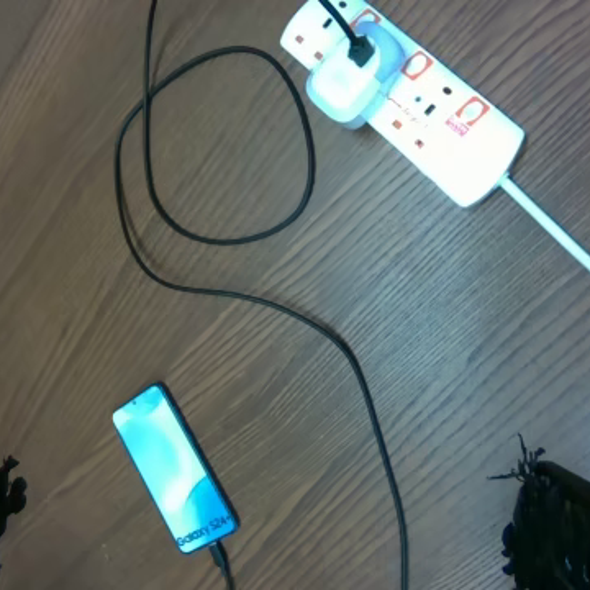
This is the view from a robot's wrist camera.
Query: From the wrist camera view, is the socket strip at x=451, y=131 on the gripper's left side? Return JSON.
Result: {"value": false}
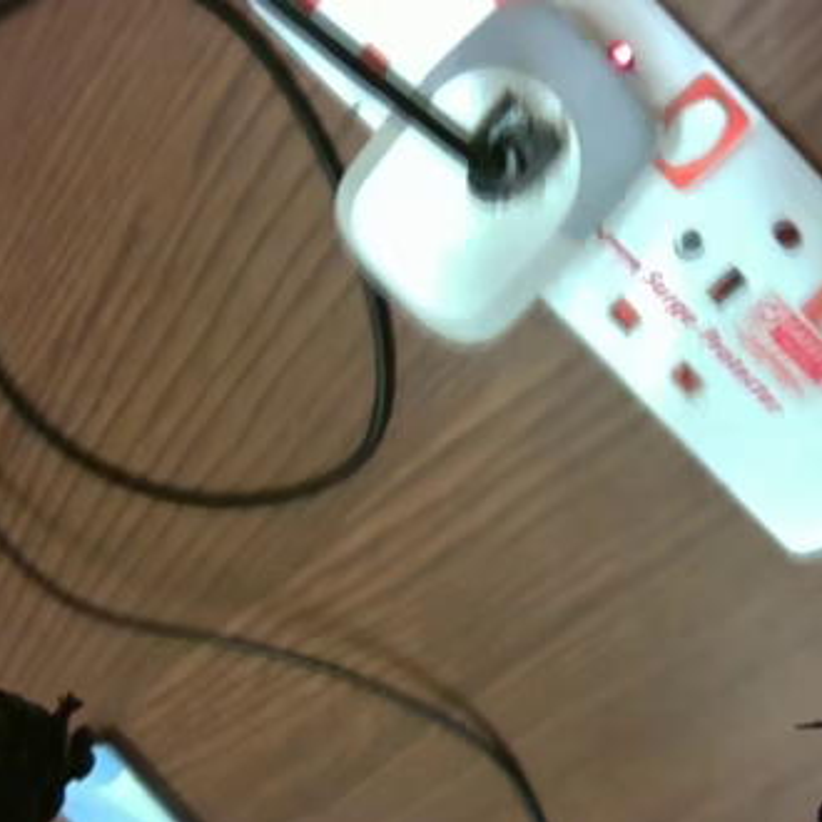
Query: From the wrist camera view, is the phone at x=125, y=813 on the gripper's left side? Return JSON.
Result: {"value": true}
